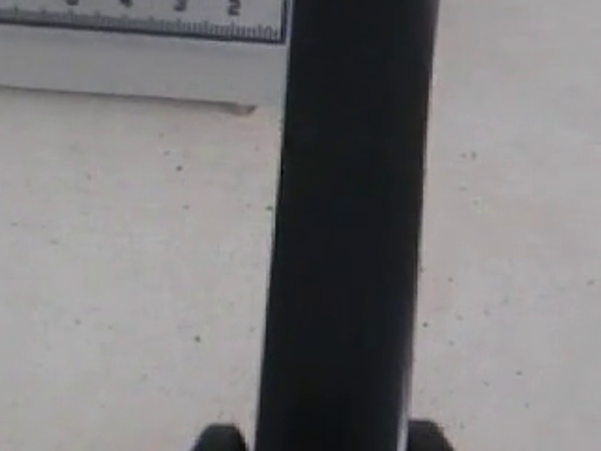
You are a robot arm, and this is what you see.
1. depth from camera for the point at 293,272
Report lengths in cm. Just the number.
10.5
2. From the camera's point of view, is the point at 130,66 or the point at 321,416 farther away?
point at 130,66
3. Depth-wise, which is further back, the point at 300,109 or the point at 210,83?
point at 210,83
